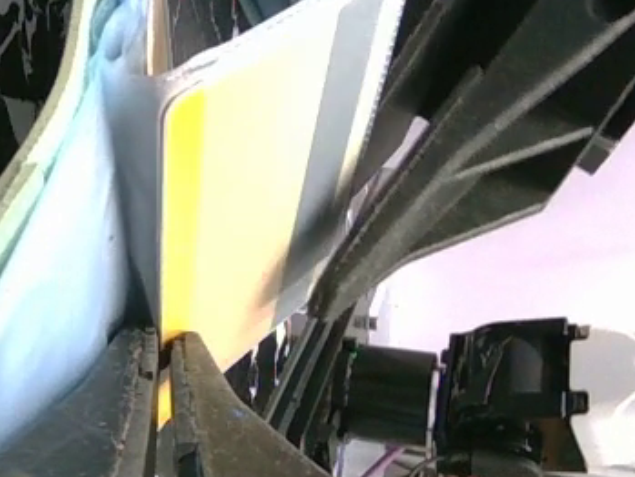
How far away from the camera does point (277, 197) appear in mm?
141

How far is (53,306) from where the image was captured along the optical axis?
10.8cm

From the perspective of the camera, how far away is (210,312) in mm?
143

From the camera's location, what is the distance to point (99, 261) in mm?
117

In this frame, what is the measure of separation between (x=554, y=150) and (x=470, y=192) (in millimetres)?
23

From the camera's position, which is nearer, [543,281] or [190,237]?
[190,237]

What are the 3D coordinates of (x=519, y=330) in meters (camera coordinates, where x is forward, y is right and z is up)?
(0.492, 0.116, -0.055)

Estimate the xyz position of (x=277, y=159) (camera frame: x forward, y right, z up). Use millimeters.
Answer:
(133, -7, 13)

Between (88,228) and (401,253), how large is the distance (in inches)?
3.12

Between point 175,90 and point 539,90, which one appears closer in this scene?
point 175,90

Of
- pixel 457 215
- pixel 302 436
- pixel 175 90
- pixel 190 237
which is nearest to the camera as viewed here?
pixel 175 90

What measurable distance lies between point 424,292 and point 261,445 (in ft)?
2.393

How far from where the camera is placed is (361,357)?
52.3 cm

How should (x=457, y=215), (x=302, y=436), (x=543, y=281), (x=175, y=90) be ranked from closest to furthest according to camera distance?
1. (x=175, y=90)
2. (x=457, y=215)
3. (x=302, y=436)
4. (x=543, y=281)

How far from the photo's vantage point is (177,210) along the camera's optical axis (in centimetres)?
11.6

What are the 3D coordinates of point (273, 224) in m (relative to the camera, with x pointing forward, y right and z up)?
(0.146, -0.008, 0.002)

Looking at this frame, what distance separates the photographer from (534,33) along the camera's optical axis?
0.511ft

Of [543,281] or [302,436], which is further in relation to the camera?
[543,281]

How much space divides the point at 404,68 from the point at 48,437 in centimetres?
10.9

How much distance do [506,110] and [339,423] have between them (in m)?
0.379

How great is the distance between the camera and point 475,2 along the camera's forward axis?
17.2 cm

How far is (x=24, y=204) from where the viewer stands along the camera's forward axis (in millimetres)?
99

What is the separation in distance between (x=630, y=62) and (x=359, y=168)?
61mm
